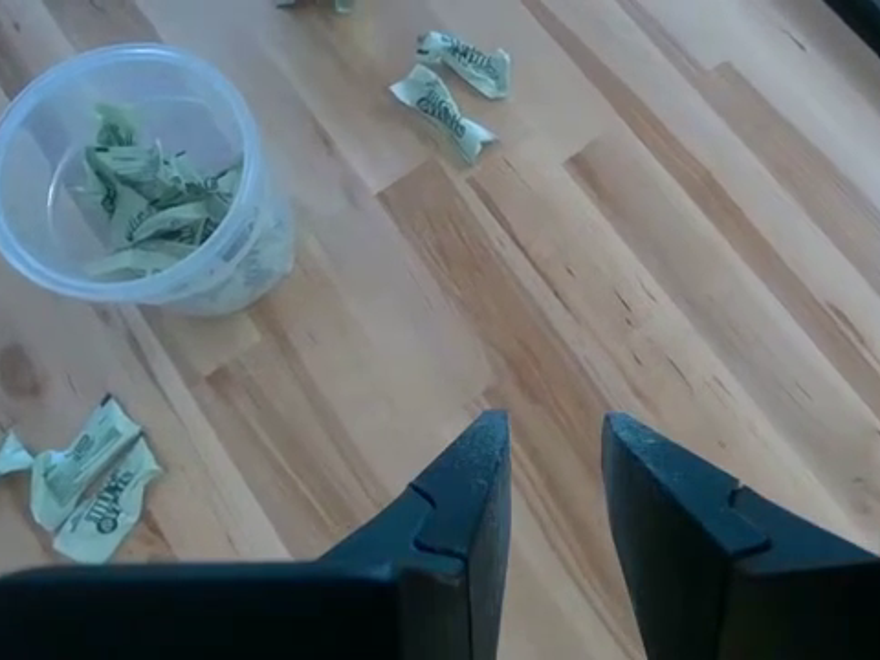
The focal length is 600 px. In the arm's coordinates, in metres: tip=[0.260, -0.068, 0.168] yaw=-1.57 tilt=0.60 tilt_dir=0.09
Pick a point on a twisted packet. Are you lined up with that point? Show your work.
Twisted packet: pixel (420, 90)
Spot straight below the gripper: (553, 458)
Offset right in the picture ~ -0.069 m
Offset up in the picture ~ 0.194 m
Picture right, in the arm's axes = (cos(yaw), sin(yaw)) = (cos(-1.57), sin(-1.57)) = (0.001, -1.000)
Picture up, in the arm's axes = (-sin(yaw), cos(yaw)) = (1.000, 0.001)
Move = offset right * picture right + offset up * picture up = -0.069 * (0.001, -1.000) + 0.194 * (1.000, 0.001) = (0.194, 0.069) m
New position = tip + move = (0.260, -0.068) + (0.194, 0.069) = (0.454, 0.001) m
Length of the move = sqrt(0.194**2 + 0.069**2) = 0.206 m
Lined up (within 0.02 m)? 0.206 >= 0.02, so no
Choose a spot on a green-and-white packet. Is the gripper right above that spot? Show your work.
Green-and-white packet: pixel (103, 519)
Spot straight below the gripper: (553, 458)
Offset right in the picture ~ -0.210 m
Offset up in the picture ~ -0.030 m
Picture right, in the arm's axes = (cos(yaw), sin(yaw)) = (cos(-1.57), sin(-1.57)) = (0.001, -1.000)
Picture up, in the arm's axes = (-sin(yaw), cos(yaw)) = (1.000, 0.001)
Move = offset right * picture right + offset up * picture up = -0.210 * (0.001, -1.000) + (-0.030) * (1.000, 0.001) = (-0.030, 0.210) m
New position = tip + move = (0.260, -0.068) + (-0.030, 0.210) = (0.230, 0.142) m
Length of the move = sqrt((-0.030)**2 + 0.210**2) = 0.212 m
Lined up (within 0.02 m)? 0.212 >= 0.02, so no
